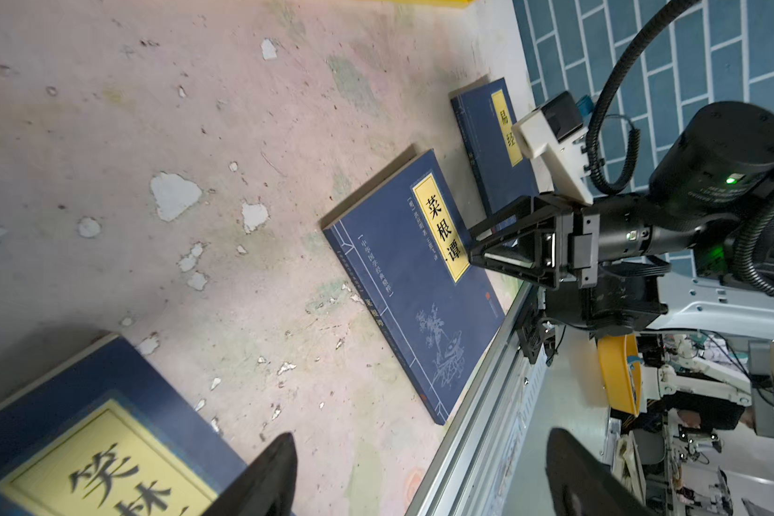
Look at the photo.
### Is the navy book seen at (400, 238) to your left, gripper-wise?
yes

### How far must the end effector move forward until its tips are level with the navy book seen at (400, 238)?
16.5 centimeters

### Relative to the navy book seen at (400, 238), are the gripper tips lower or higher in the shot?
lower

